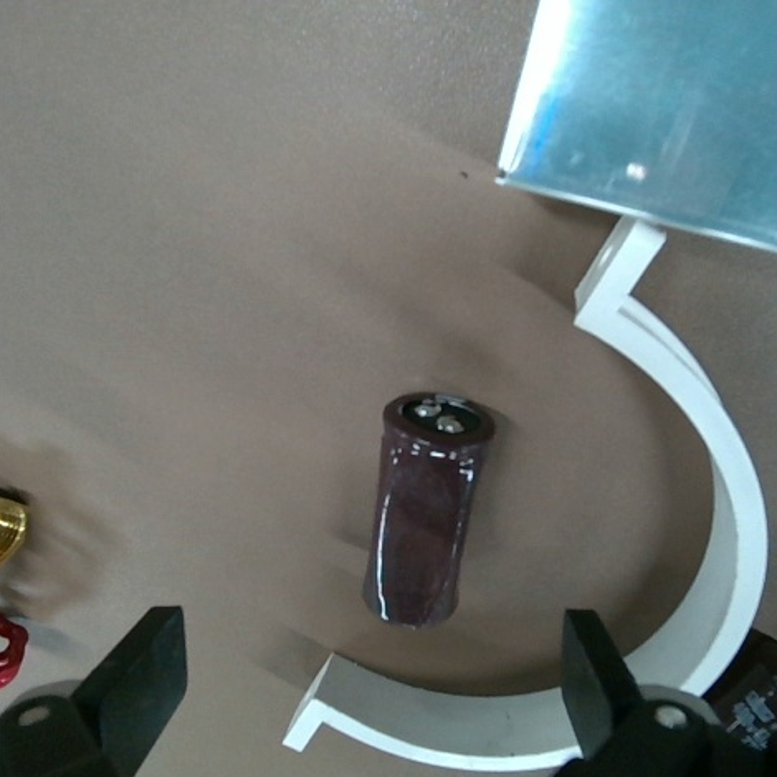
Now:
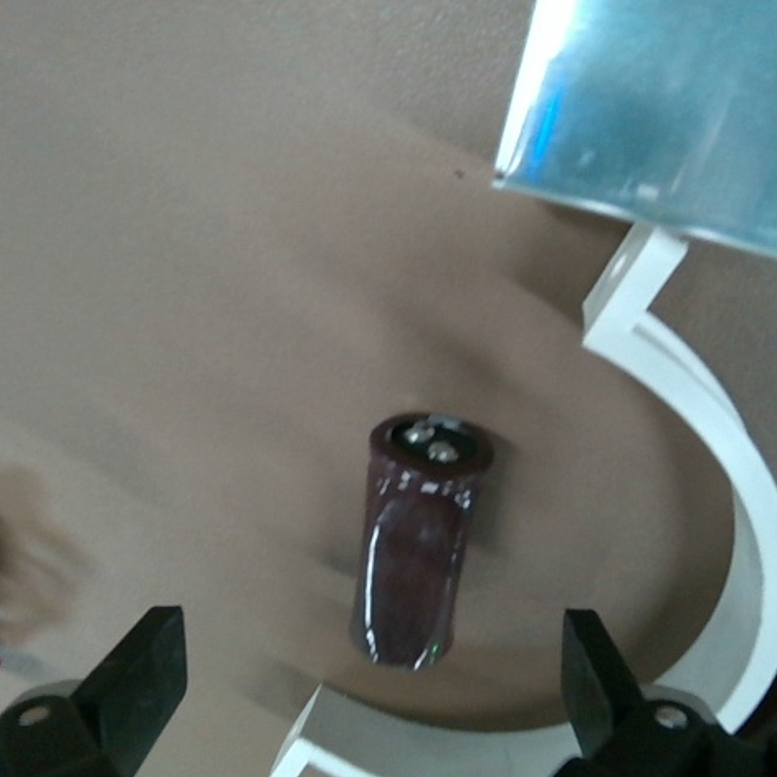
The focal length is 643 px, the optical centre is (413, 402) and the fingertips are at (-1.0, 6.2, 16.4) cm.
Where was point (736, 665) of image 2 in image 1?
[714, 621]
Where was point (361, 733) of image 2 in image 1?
[371, 696]
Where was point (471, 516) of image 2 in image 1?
[474, 484]
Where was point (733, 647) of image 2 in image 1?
[712, 606]
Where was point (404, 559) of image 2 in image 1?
[413, 525]
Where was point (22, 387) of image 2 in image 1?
[56, 373]
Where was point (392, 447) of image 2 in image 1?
[404, 420]
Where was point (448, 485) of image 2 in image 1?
[454, 455]
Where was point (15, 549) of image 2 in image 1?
[45, 526]
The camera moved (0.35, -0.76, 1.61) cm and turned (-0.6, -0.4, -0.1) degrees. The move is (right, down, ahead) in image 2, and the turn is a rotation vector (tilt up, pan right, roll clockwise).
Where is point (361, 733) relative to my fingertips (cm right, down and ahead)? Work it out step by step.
In image 1: (371, 696)
Lens distortion: small
With the camera's turn undone = (371, 696) rotated by (0.6, 0.4, 0.1) degrees = (375, 688)
Parallax in y = 688 - 733 = -45 px
Pixels from centre = 688 - 402 = 286 px
Depth = (focal length * move down - pixels from centre * move ahead) / parallax = (643 * (-0.76) - 286 * 1.61) / (-45) = (-488.68 - 460.46) / (-45) = -949.14 / (-45) = 21.1 cm
Right of the camera = (x - centre x) * depth / focal length = (361 - 413) * 21.1 / 643 = -1.7 cm
Down from the camera = (y - centre y) * depth / focal length = (733 - 402) * 21.1 / 643 = 10.9 cm
Offset = (right, down, depth) - fingertips = (-1.7, 10.9, 21.1) - (-1.0, 6.2, 16.4) = (-0.7, 4.7, 4.7) cm
Between the fingers? no
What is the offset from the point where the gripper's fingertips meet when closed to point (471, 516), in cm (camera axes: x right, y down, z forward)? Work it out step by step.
In image 1: (474, 484)
Lens distortion: small
With the camera's turn undone = (474, 484) rotated by (0.6, 0.4, 0.1) degrees = (478, 477)
Parallax in y = 477 - 516 = -39 px
Pixels from centre = 477 - 402 = 75 px
Depth = (focal length * move down - pixels from centre * move ahead) / parallax = (643 * (-0.76) - 75 * 1.61) / (-39) = (-488.68 - 120.75) / (-39) = -609.43 / (-39) = 15.6 cm
Right of the camera = (x - centre x) * depth / focal length = (471 - 413) * 15.6 / 643 = 1.4 cm
Down from the camera = (y - centre y) * depth / focal length = (516 - 402) * 15.6 / 643 = 2.8 cm
Offset = (right, down, depth) - fingertips = (1.4, 2.8, 15.6) - (-1.0, 6.2, 16.4) = (2.4, -3.4, -0.8) cm
Between the fingers? no
